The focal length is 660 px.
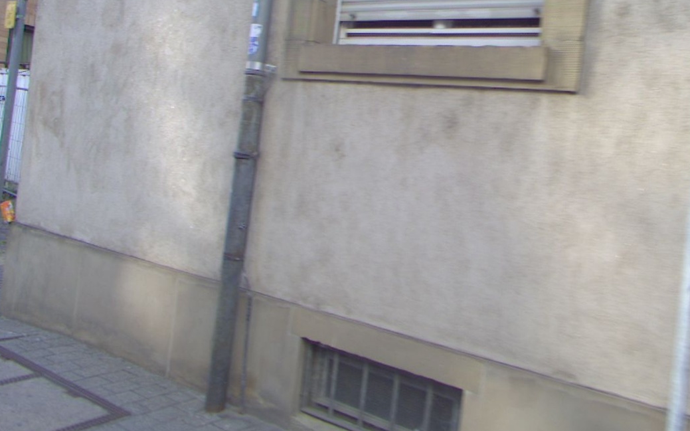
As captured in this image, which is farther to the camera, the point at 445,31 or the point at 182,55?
the point at 182,55

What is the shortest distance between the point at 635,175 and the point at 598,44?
539mm

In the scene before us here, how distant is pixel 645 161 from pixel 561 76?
1.59 feet

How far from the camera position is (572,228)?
259 cm

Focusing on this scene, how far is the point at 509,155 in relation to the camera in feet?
9.18

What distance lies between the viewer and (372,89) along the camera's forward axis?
3.25 meters

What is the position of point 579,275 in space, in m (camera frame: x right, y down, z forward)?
(0.95, 0.23, 2.56)

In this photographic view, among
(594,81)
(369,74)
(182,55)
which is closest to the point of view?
(594,81)

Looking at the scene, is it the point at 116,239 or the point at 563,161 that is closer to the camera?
the point at 563,161

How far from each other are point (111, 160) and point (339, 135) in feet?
6.42

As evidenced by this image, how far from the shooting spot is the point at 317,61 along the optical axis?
3430 mm

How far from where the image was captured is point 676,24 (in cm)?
233

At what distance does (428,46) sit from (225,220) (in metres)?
1.52

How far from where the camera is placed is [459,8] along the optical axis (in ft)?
10.3

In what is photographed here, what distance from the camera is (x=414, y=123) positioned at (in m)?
3.10

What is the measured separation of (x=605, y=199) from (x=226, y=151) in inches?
88.8

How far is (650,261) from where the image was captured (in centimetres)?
239

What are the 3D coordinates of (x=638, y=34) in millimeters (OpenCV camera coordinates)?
(1156, -688, 2430)

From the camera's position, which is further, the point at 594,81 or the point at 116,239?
the point at 116,239

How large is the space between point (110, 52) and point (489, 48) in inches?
115

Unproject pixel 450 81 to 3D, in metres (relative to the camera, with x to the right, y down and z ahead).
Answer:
(0.48, -0.59, 2.95)

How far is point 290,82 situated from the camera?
3.58m

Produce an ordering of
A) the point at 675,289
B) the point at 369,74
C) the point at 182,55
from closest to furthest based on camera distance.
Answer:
1. the point at 675,289
2. the point at 369,74
3. the point at 182,55
